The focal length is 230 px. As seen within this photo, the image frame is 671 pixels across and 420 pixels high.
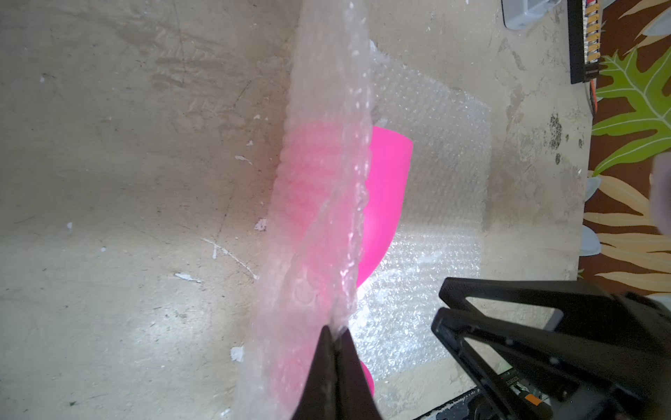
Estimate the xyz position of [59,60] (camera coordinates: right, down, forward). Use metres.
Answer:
(-0.155, -0.078, 0.132)

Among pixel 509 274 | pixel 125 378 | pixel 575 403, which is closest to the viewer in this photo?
pixel 575 403

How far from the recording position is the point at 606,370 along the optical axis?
0.276 feet

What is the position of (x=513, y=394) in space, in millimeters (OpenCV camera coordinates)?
(87, 85, 113)

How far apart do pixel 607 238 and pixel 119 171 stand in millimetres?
802

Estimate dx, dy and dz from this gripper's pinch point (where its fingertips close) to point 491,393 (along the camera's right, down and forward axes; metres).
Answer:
(0.077, 0.034, 0.019)

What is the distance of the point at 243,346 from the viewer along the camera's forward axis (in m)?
0.187

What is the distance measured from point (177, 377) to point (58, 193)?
0.442 ft

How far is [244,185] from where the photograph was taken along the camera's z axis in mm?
180

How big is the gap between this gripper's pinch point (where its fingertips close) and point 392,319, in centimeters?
18.8

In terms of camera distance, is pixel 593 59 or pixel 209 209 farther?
pixel 593 59

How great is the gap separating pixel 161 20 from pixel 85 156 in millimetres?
93

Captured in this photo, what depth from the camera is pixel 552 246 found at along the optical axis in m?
0.426

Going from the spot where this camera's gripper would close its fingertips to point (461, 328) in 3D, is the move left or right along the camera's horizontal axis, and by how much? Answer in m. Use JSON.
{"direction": "right", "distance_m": 0.065}

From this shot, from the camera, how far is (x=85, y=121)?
138 millimetres

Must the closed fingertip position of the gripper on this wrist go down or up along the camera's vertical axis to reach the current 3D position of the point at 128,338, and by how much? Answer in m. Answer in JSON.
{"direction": "down", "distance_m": 0.030}

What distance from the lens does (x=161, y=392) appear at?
165 mm

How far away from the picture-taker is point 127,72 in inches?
5.72

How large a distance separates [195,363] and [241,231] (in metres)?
0.096

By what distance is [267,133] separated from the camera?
0.611 ft

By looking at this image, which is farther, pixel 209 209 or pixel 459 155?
pixel 459 155

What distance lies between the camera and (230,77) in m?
0.171

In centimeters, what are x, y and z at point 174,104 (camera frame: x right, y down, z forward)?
(-10.7, -6.5, 15.7)

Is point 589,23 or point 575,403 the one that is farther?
point 589,23

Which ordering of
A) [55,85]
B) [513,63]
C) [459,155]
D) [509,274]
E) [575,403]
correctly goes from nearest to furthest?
[575,403], [55,85], [459,155], [513,63], [509,274]

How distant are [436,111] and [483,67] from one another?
0.354ft

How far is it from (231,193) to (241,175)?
0.57 inches
